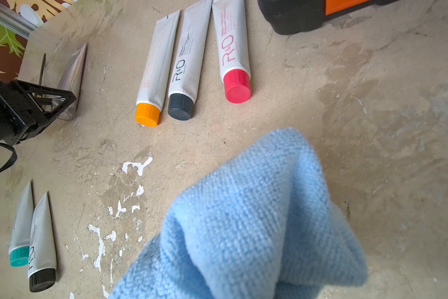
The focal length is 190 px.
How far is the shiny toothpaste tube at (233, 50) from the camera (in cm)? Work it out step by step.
Actual size ≈ 3.2 cm
Edge pixels: (218, 52), (247, 49)
Size in the image = √((247 - 218)² + (52 - 49)²) = 29 px
Distance = focal length · actual size / size in the image = 190 · 3.2 / 29 = 21.0 cm
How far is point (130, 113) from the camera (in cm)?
29.6
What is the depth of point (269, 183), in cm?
7.5
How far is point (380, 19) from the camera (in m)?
0.169
